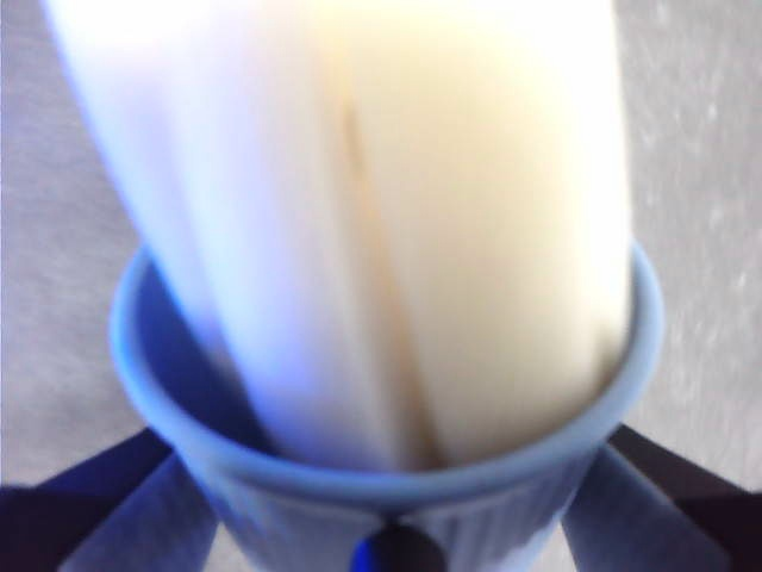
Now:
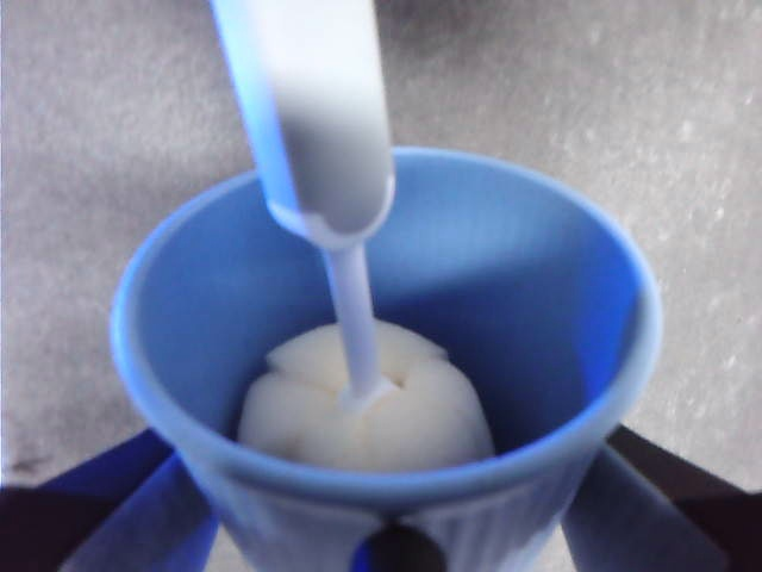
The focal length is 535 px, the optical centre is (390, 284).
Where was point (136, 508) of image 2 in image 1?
on the gripper
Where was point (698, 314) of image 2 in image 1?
[698, 232]
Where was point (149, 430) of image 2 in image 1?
on the gripper
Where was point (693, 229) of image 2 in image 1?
[686, 137]
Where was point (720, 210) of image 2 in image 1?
[716, 114]
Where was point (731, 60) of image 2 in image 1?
out of view
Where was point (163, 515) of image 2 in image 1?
on the gripper
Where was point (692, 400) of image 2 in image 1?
[698, 327]
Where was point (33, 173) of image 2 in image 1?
out of view
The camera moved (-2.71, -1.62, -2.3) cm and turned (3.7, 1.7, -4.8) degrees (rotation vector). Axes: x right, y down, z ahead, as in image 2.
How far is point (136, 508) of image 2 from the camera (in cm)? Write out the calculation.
In image 1: it moves with the camera, so can't triangulate
Depth by eye: about 7.1 cm
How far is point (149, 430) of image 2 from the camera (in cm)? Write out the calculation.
In image 1: it moves with the camera, so can't triangulate
Depth by eye: about 9.0 cm
